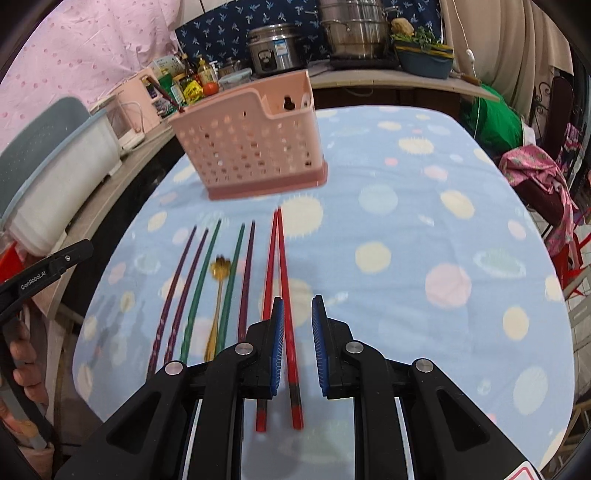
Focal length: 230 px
Q1. Estimate the true distance between the point at 371,276 and the point at 444,82.
A1. 80.3 centimeters

Q2. The point at 444,82 vs the point at 290,273, which is nearer the lens?
A2. The point at 290,273

Q3. For the point at 175,241 and the point at 371,276, how much farther from the camera is the first?
A3. 9.8 centimeters

Q4. How far is the point at 466,369 from me, looking through this camera?
A4. 12.6 centimeters

Q5. What's the depth of the point at 299,126 in this frame?
A5. 23.2 centimeters

